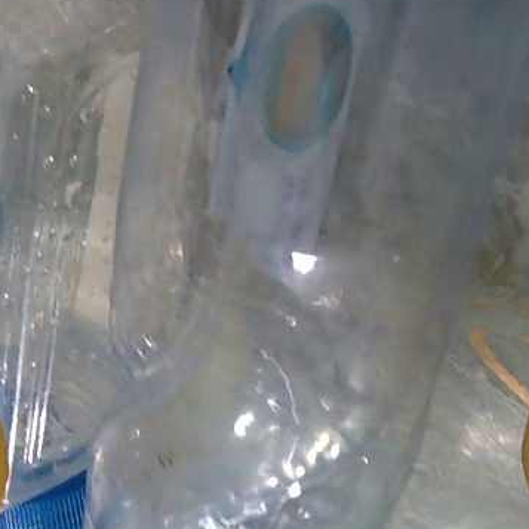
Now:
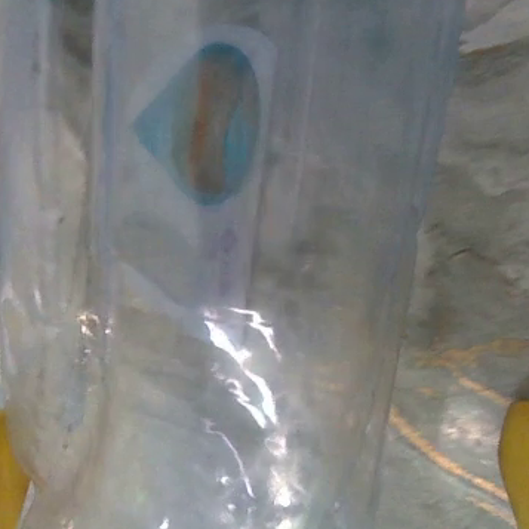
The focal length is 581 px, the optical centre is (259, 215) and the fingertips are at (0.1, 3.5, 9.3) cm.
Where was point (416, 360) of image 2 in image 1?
[522, 308]
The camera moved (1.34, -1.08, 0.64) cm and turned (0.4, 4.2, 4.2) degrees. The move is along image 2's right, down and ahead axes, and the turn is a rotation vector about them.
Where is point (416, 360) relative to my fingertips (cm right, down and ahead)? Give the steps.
In image 1: (522, 308)
Lens distortion: small
Without the rotation = (522, 308) rotated by (-0.4, -4.2, -4.2) degrees = (479, 292)
Disparity in y = 292 - 360 = -68 px
Pixels from centre = 292 - 215 = 77 px
Depth = (focal length · move down - pixels from centre · move ahead) / disparity = (581 · (-1.08) - 77 · 0.64) / (-68) = (-627.48 - 49.28) / (-68) = -676.76 / (-68) = 10.0 cm
Right of the camera = (x - centre x) · depth / focal length = (416 - 259) · 10.0 / 581 = 2.7 cm
Down from the camera = (y - centre y) · depth / focal length = (360 - 215) · 10.0 / 581 = 2.5 cm
Offset = (right, down, depth) - fingertips = (2.7, 2.5, 10.0) - (0.1, 3.5, 9.3) = (2.6, -1.0, 0.7) cm
Would closing now pinch that exact spot? maybe
